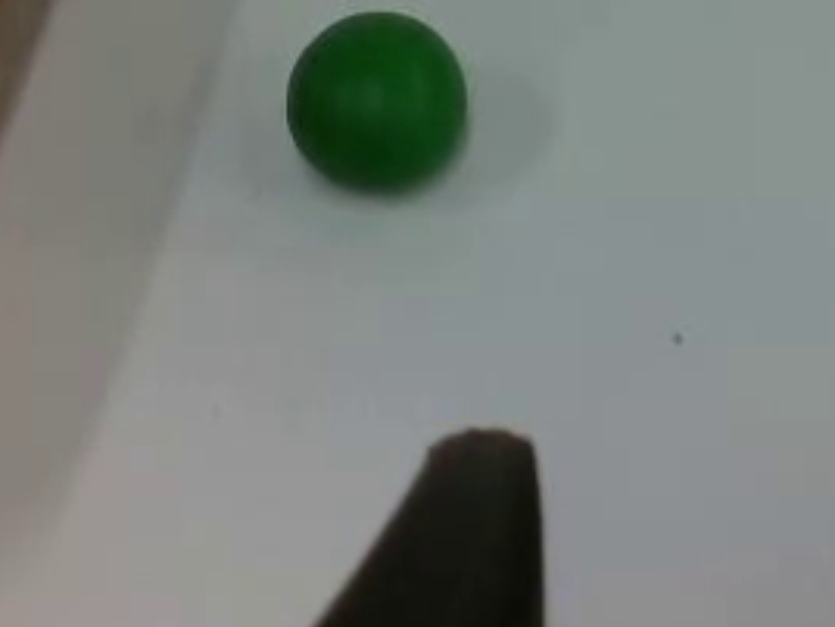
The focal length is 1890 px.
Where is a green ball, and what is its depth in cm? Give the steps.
Position in the image: (375, 101)
Endpoints: (285, 102), (468, 102)
Apparent size = 468 - 285 = 183 px
Real size ≈ 4.5 cm
Depth = focal length * real size / apparent size = 1890 * 4.5 / 183 = 46.5 cm
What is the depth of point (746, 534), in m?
0.418
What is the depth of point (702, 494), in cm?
42.4
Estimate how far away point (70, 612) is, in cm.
40.6
